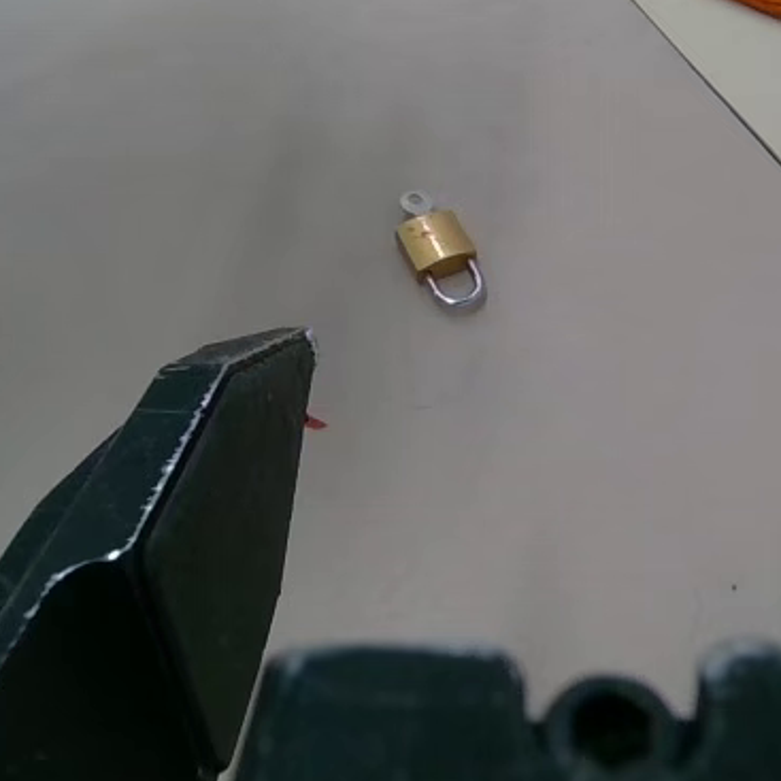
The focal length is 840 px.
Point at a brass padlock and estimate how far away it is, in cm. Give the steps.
Location: (435, 241)
Opposite edges: (412, 265), (467, 236)
Span in the image = √((467 − 412)² + (265 − 236)²) = 62 px
Real span ≈ 2.2 cm
Depth = focal length × real span ÷ span in the image = 840 × 2.2 ÷ 62 = 29.8 cm
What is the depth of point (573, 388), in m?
0.276
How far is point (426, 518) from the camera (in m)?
0.245
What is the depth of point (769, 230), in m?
0.327
